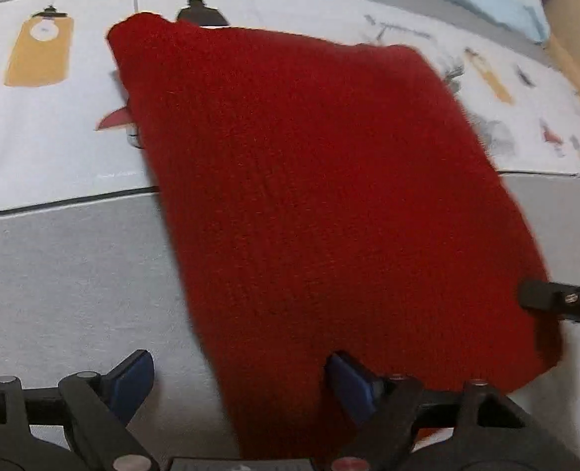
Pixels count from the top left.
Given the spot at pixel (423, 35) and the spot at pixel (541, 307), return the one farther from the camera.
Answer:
The spot at pixel (423, 35)
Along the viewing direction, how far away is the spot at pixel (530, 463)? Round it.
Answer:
Roughly 0.05 m
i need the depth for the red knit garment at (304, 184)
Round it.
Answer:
Roughly 0.18 m
